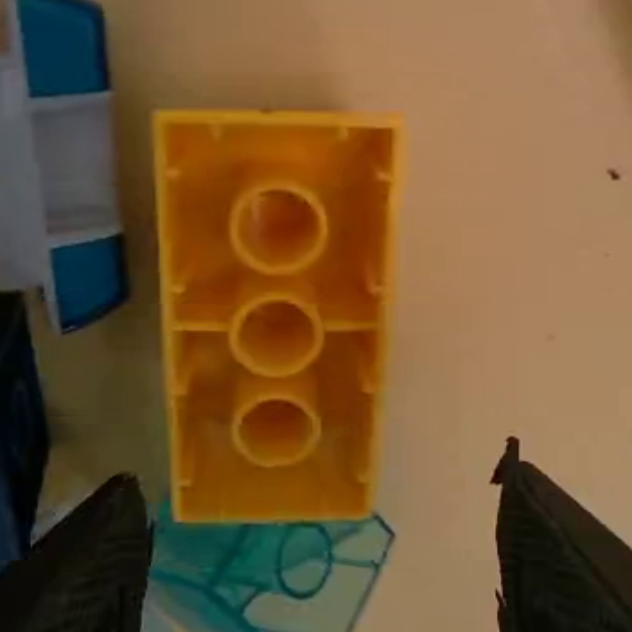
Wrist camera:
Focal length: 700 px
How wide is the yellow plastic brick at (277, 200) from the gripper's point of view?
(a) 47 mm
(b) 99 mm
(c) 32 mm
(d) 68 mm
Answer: c
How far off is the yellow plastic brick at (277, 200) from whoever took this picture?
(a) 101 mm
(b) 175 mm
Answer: a
